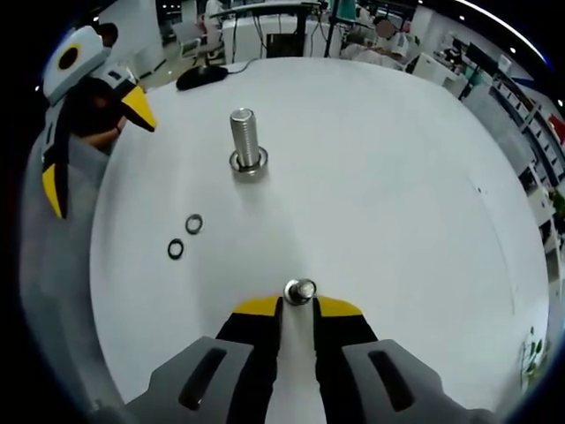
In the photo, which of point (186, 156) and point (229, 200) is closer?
point (229, 200)

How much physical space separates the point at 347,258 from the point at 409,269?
2.57 inches

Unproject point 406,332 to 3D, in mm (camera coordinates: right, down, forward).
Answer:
(103, 103, 117)

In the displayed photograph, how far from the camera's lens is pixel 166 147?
0.20 metres

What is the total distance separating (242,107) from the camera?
0.23 m

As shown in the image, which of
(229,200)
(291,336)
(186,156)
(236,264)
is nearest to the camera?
(291,336)

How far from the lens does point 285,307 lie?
0.417 ft

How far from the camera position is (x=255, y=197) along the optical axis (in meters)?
0.17

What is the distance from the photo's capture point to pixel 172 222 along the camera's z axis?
0.15m

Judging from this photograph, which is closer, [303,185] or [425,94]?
[303,185]

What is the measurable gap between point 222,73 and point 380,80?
366 mm

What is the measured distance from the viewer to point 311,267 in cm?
14.3

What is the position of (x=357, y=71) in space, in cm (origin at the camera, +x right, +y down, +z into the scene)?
(17.3, -36.6, 34.5)

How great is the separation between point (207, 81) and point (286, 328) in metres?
0.41

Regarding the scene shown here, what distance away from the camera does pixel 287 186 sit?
17.4 centimetres

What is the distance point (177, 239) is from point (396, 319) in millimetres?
205

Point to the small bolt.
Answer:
(299, 290)

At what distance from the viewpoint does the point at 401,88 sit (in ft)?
1.09
